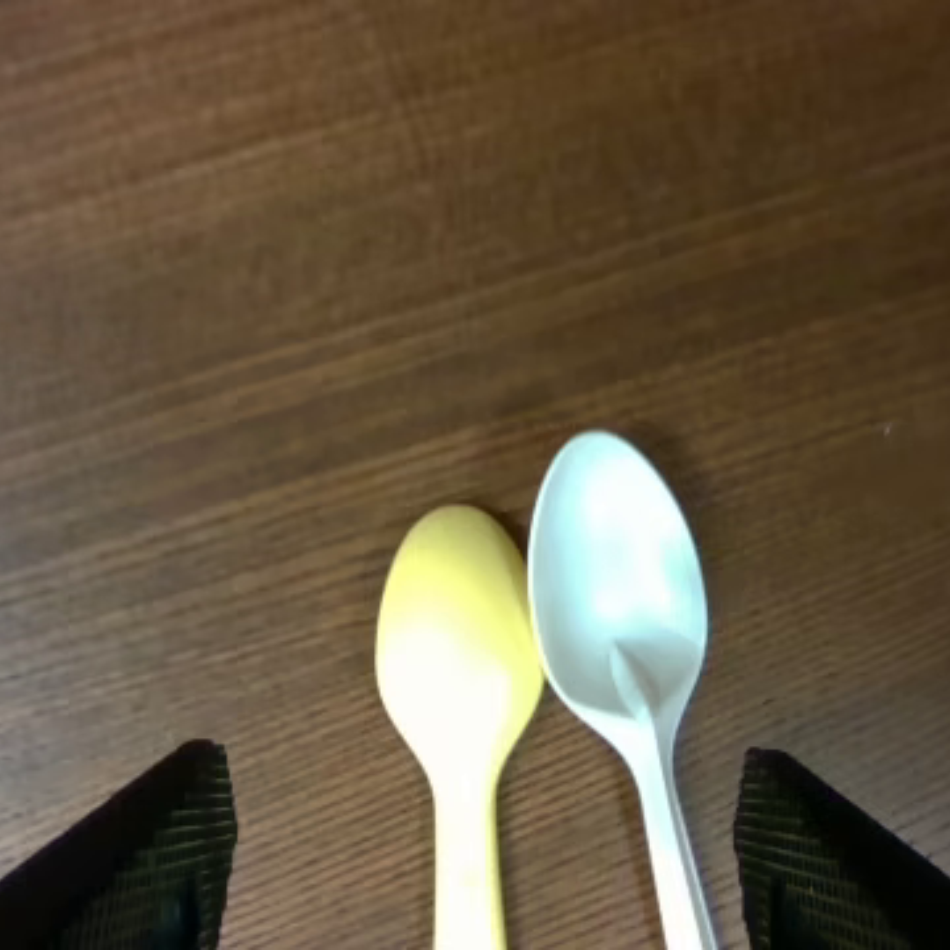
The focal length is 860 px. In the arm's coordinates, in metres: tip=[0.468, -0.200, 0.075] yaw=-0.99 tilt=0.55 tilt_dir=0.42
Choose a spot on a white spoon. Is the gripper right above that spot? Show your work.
White spoon: pixel (616, 568)
Where the gripper would land: (446, 693)
Error right in the picture ≈ 0.035 m
Error up in the picture ≈ 0.024 m
Picture right, in the arm's axes = (cos(yaw), sin(yaw)) = (cos(-0.99), sin(-0.99)) = (0.549, -0.836)
Picture up, in the arm's axes = (-sin(yaw), cos(yaw)) = (0.836, 0.549)
Move = error right × picture right + error up × picture up = 0.035 × (0.549, -0.836) + 0.024 × (0.836, 0.549) = (0.039, -0.016) m
Goal = tip + move = (0.468, -0.200) + (0.039, -0.016) = (0.507, -0.216) m
Length of the move = √(0.039² + (-0.016)²) = 0.042 m
Lined up (within 0.02 m)? 0.042 ≥ 0.02, so no
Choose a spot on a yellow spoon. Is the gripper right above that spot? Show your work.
Yellow spoon: pixel (457, 668)
Where the gripper would land: (446, 693)
Error right in the picture ≈ 0.003 m
Error up in the picture ≈ 0.004 m
Picture right, in the arm's axes = (cos(yaw), sin(yaw)) = (cos(-0.99), sin(-0.99)) = (0.549, -0.836)
Picture up, in the arm's axes = (-sin(yaw), cos(yaw)) = (0.836, 0.549)
Move = error right × picture right + error up × picture up = 0.003 × (0.549, -0.836) + 0.004 × (0.836, 0.549) = (0.005, 0.000) m
Goal = tip + move = (0.468, -0.200) + (0.005, 0.000) = (0.473, -0.200) m
Length of the move = √(0.005² + 0.000²) = 0.005 m
Lined up (within 0.02 m)? 0.005 < 0.02, so yes
